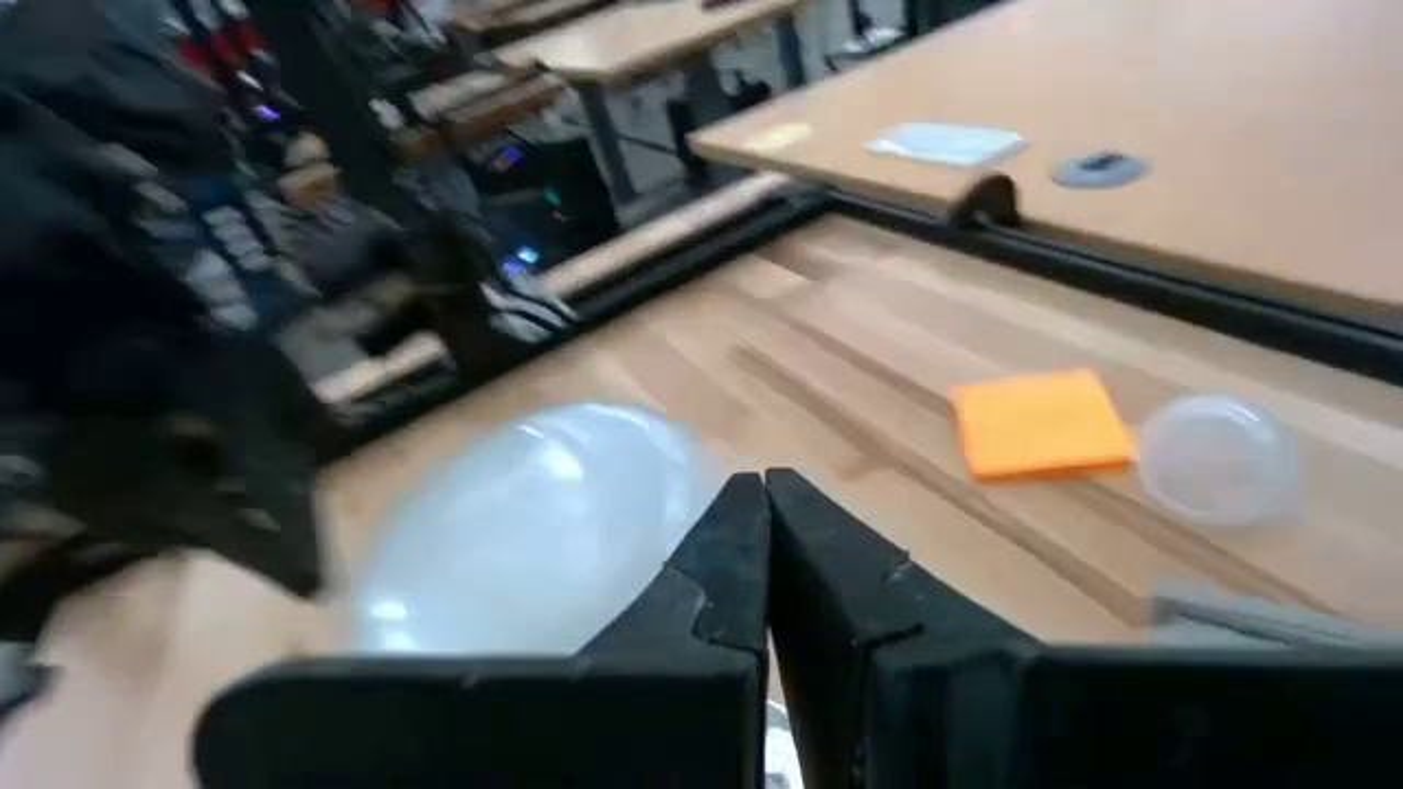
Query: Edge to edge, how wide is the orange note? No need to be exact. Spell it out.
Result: eight centimetres
